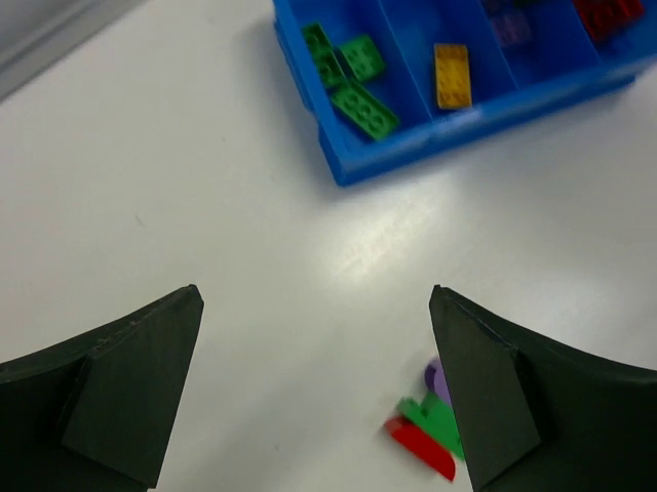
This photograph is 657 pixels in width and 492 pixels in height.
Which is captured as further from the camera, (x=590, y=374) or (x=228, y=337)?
(x=228, y=337)

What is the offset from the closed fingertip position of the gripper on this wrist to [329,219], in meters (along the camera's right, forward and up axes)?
(0.004, 0.232, 0.044)

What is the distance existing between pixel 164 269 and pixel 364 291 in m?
0.18

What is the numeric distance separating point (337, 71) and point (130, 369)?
0.35 meters

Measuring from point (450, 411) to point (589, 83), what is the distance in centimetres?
30.1

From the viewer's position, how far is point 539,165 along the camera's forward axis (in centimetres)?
39.9

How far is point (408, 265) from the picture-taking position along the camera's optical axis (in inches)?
14.89

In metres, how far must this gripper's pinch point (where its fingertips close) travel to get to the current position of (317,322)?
0.22

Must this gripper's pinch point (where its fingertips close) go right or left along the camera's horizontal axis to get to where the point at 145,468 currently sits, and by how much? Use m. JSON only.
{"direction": "left", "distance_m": 0.043}

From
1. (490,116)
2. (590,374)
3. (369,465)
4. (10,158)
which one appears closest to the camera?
(590,374)

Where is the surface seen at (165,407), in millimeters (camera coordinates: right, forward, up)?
(-50, 119, -48)

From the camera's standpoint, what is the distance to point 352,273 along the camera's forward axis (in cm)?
37.5

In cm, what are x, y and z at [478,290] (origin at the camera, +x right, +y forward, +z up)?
(13.8, 37.8, -4.1)

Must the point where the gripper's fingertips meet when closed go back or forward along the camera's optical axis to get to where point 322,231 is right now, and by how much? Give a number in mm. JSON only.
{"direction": "forward", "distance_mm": 230}

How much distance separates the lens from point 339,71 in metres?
0.38

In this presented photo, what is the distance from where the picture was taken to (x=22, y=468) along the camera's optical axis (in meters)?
0.07

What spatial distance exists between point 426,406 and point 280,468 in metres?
0.14

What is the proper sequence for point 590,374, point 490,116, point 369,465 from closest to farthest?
point 590,374 → point 490,116 → point 369,465

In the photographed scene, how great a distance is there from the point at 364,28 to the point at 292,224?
0.686 feet

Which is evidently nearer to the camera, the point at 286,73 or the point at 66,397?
the point at 66,397

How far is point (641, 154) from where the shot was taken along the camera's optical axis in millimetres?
406

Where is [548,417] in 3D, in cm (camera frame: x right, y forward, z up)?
(3.8, 7.0, -3.0)

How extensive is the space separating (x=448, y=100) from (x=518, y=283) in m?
0.19

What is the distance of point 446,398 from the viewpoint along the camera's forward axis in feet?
1.09

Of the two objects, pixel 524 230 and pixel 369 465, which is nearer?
pixel 369 465

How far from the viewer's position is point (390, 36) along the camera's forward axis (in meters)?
0.35

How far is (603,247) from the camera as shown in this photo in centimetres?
39.0
